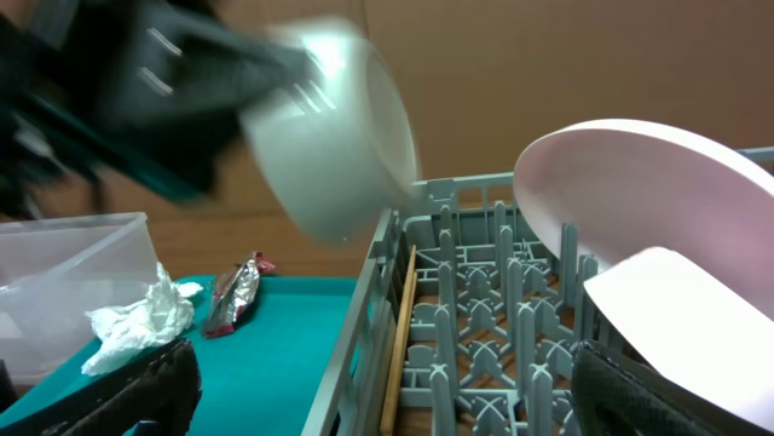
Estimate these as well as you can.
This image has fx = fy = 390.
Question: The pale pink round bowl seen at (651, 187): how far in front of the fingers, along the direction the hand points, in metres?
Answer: about 0.153m

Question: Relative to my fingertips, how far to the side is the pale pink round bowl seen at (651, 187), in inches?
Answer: right: 6.4in

